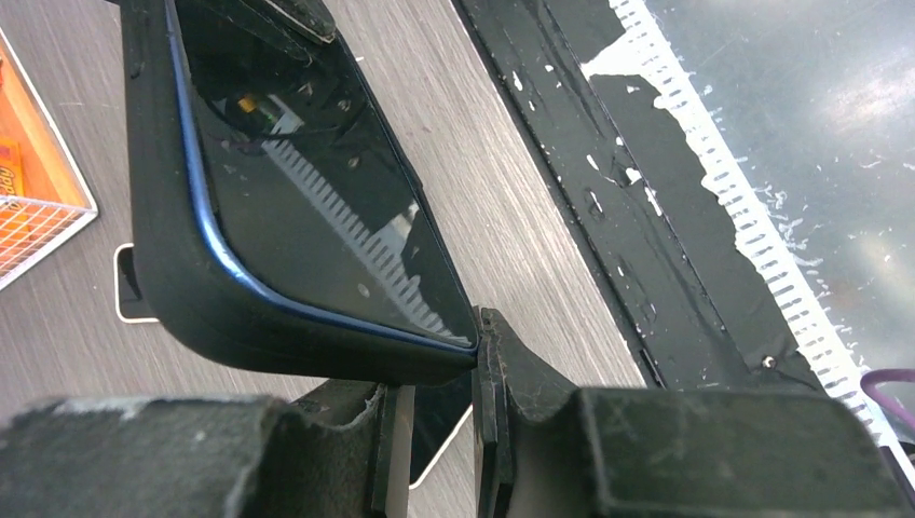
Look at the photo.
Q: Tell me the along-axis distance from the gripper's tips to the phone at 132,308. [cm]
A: Around 16.9cm to go.
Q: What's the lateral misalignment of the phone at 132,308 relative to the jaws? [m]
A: It comes to 0.308m to the left.
